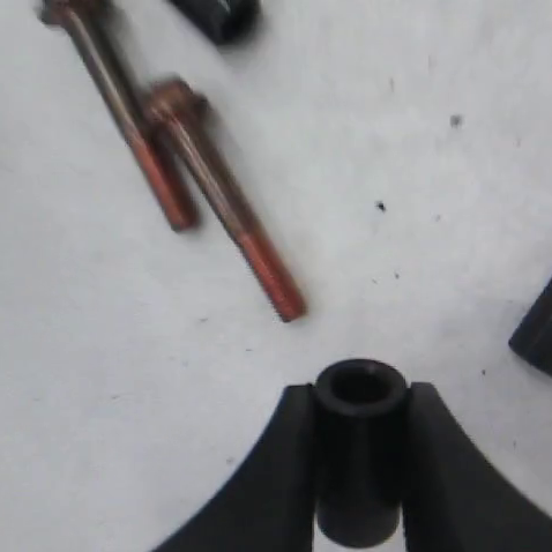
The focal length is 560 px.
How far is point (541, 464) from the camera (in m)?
0.179
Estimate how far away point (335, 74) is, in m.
0.174
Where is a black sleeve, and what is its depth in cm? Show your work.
Pixel: (360, 486)
Endpoints: (321, 453), (401, 453)
Size in pixels = 401 − 321 = 80 px
Actual size ≈ 1.5 cm
Distance = focal length × actual size / size in pixels = 560 × 1.5 / 80 = 10.5 cm
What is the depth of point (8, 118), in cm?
19.7
